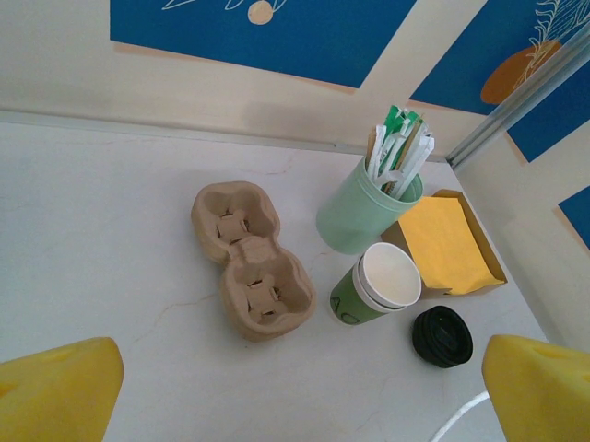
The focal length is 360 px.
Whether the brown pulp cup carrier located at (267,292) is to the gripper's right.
Nope
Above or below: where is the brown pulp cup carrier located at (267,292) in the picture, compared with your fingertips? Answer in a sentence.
In the picture, the brown pulp cup carrier located at (267,292) is above the fingertips.
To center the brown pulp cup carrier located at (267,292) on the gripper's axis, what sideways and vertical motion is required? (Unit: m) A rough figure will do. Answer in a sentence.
The sideways and vertical offset from the gripper's axis to the brown pulp cup carrier located at (267,292) is 0.04 m left and 0.22 m down.
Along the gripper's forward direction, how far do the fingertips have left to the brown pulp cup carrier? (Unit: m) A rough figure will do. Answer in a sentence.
Along the gripper's pointing direction, the brown pulp cup carrier lies ahead of the fingertips by 0.32 m.
